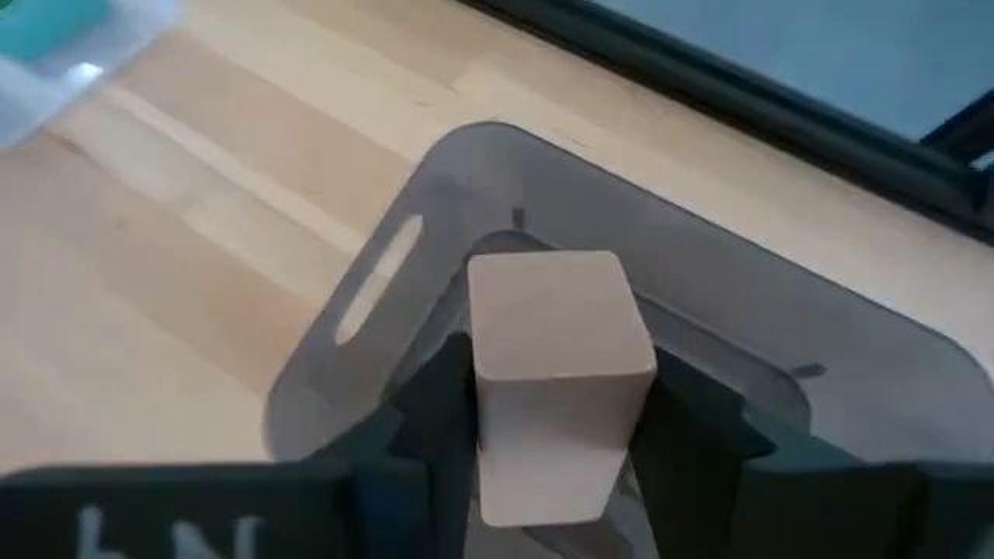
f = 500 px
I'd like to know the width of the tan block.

2.9 centimetres

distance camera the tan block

8.1 centimetres

